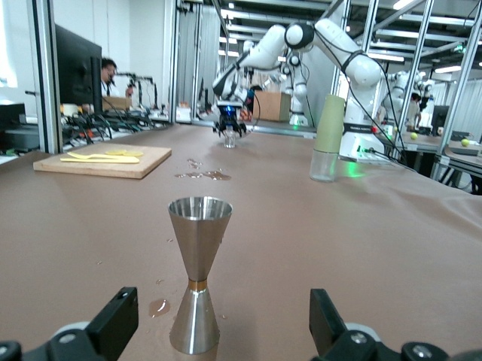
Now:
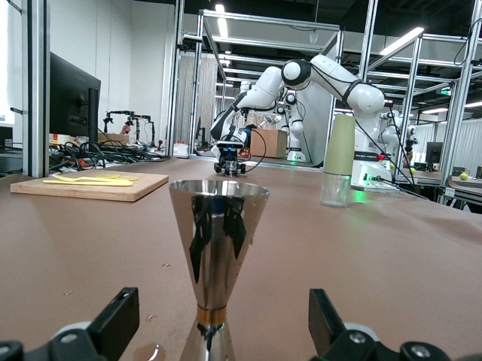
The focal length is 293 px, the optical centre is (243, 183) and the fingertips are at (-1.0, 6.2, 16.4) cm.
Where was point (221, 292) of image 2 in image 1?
[203, 270]
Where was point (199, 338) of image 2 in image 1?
[190, 297]
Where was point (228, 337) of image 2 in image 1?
[208, 297]
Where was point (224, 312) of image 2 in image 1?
[206, 282]
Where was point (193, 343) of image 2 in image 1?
[186, 300]
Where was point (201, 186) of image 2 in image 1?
[189, 207]
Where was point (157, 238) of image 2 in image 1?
[162, 215]
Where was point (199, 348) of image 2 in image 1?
[190, 303]
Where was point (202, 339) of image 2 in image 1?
[192, 298]
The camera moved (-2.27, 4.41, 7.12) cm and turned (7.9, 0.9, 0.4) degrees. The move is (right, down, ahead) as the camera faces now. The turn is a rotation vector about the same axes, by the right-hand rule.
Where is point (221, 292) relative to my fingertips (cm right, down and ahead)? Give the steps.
Same point in image 1: (203, 270)
Lens distortion: small
With the camera's turn undone = (203, 270) rotated by (-7.9, -0.9, -0.4) degrees = (197, 317)
Parallax in y = 317 - 292 = 25 px
Pixels from centre = 317 - 183 = 134 px
Depth = (focal length × move down - pixels from centre × move ahead) / parallax = (293 × 4.41 - 134 × 7.12) / 25 = (1292.13 - 954.08) / 25 = 338.05 / 25 = 13.5 cm
Right of the camera = (x - centre x) × depth / focal length = (221 - 243) × 13.5 / 293 = -1.0 cm
Down from the camera = (y - centre y) × depth / focal length = (292 - 183) × 13.5 / 293 = 5.0 cm
Offset = (right, down, depth) - fingertips = (-1.0, 5.0, 13.5) - (-1.0, 6.2, 16.4) = (0.0, -1.2, -2.9) cm
Between the fingers? maybe
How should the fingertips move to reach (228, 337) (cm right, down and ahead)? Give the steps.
Same point in image 1: (208, 297)
Lens distortion: small
With the camera's turn undone = (208, 297) rotated by (-7.9, -0.9, -0.4) degrees = (202, 347)
Parallax in x = 202 - 228 = -26 px
Pixels from centre = 202 - 243 = -41 px
Depth = (focal length × move right - pixels from centre × move ahead) / parallax = (293 × (-2.27) - (-41) × 7.12) / (-26) = (-665.11 - (-291.92)) / (-26) = -373.19 / (-26) = 14.4 cm
Right of the camera = (x - centre x) × depth / focal length = (228 - 243) × 14.4 / 293 = -0.7 cm
Down from the camera = (y - centre y) × depth / focal length = (337 - 183) × 14.4 / 293 = 7.6 cm
Offset = (right, down, depth) - fingertips = (-0.7, 7.6, 14.4) - (-1.0, 6.2, 16.4) = (0.3, 1.4, -2.0) cm
Between the fingers? maybe
